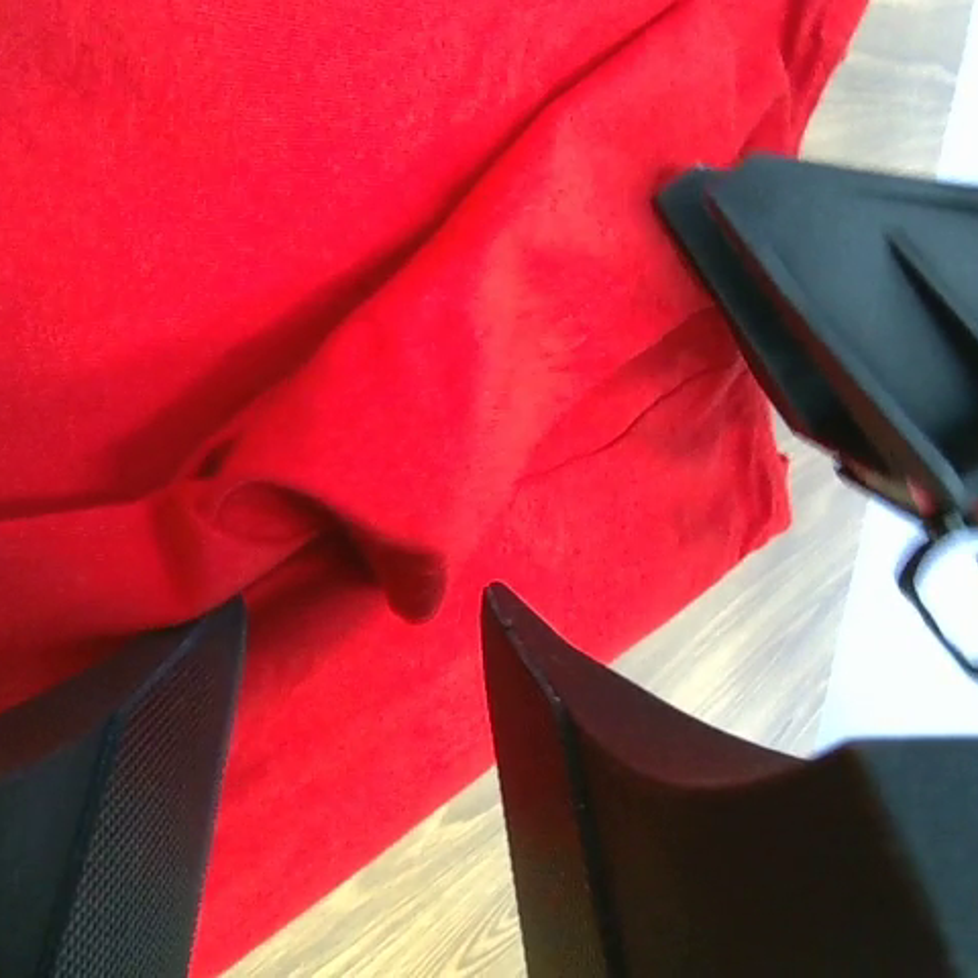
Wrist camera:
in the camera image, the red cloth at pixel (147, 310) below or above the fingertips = above
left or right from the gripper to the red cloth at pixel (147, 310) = left
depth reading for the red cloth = 121 mm
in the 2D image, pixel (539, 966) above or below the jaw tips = below
